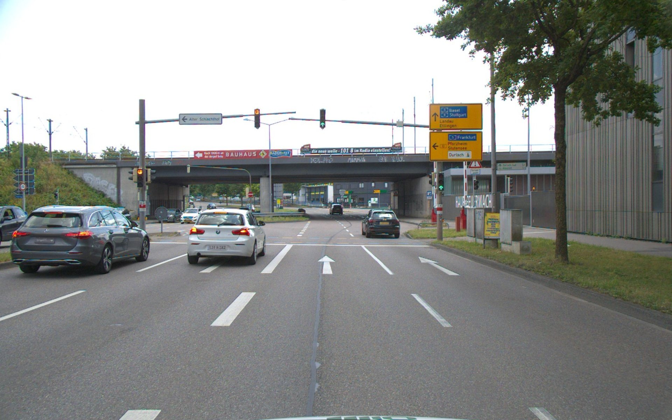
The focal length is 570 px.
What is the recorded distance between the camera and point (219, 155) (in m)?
68.0

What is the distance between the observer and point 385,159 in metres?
66.3

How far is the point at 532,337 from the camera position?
6.93 meters

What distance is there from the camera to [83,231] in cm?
1185

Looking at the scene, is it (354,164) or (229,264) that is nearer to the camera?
(229,264)

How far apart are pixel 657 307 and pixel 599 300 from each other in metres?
1.34

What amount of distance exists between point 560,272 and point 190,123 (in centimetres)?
1906

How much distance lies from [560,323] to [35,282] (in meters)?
9.40

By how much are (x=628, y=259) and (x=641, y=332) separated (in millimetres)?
9115

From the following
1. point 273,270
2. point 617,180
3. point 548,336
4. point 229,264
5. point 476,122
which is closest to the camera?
point 548,336

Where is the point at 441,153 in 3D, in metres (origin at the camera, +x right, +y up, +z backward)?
(4.74, 2.37, -26.74)

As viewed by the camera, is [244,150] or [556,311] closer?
[556,311]

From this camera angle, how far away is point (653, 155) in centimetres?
2212

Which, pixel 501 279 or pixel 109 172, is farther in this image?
pixel 109 172

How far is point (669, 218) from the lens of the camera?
21.0 metres

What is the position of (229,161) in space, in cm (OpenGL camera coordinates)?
(-1342, 516, -6781)

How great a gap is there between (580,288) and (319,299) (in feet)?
15.6

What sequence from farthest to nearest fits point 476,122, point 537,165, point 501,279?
point 537,165 > point 476,122 > point 501,279

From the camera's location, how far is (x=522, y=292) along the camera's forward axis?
34.8ft

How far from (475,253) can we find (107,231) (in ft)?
35.3

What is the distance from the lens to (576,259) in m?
15.2

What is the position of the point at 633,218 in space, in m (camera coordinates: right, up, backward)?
(12.13, -0.46, -23.49)

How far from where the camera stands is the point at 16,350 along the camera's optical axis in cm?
592
